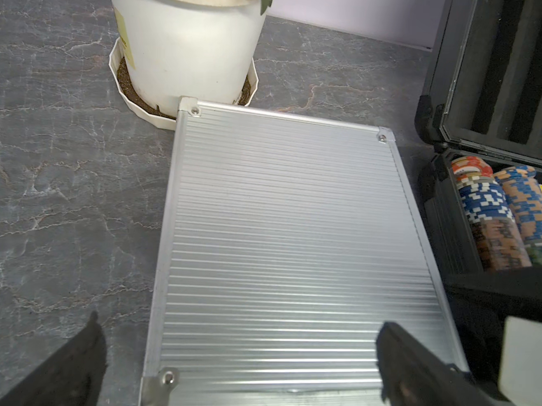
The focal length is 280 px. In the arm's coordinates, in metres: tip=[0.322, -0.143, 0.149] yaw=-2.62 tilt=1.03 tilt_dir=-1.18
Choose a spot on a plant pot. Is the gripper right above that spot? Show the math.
Plant pot: pixel (189, 26)
Going straight down, the gripper lands at: (216, 346)
Error right in the image ≈ -0.031 m
Error up in the image ≈ 0.192 m
Image right, in the arm's axes = (cos(yaw), sin(yaw)) = (cos(-2.62), sin(-2.62)) = (-0.867, -0.498)
Image up, in the arm's axes = (-sin(yaw), cos(yaw)) = (0.498, -0.867)
Move = error right · image right + error up · image up = -0.031 · (-0.867, -0.498) + 0.192 · (0.498, -0.867) = (0.122, -0.151) m
Target = tip + move = (0.322, -0.143) + (0.122, -0.151) = (0.444, -0.294) m
Distance to move = √(0.122² + (-0.151)²) = 0.194 m
Lined up (within 0.02 m)? 0.194 ≥ 0.02, so no
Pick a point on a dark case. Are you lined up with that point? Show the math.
Dark case: pixel (524, 100)
Going straight down, the gripper lands at: (216, 346)
Error right in the image ≈ 0.355 m
Error up in the image ≈ 0.239 m
Image right, in the arm's axes = (cos(yaw), sin(yaw)) = (cos(-2.62), sin(-2.62)) = (-0.867, -0.498)
Image up, in the arm's axes = (-sin(yaw), cos(yaw)) = (0.498, -0.867)
Move = error right · image right + error up · image up = 0.355 · (-0.867, -0.498) + 0.239 · (0.498, -0.867) = (-0.189, -0.384) m
Target = tip + move = (0.322, -0.143) + (-0.189, -0.384) = (0.133, -0.527) m
Distance to move = √((-0.189)² + (-0.384)²) = 0.428 m
Lined up (within 0.02 m)? 0.428 ≥ 0.02, so no
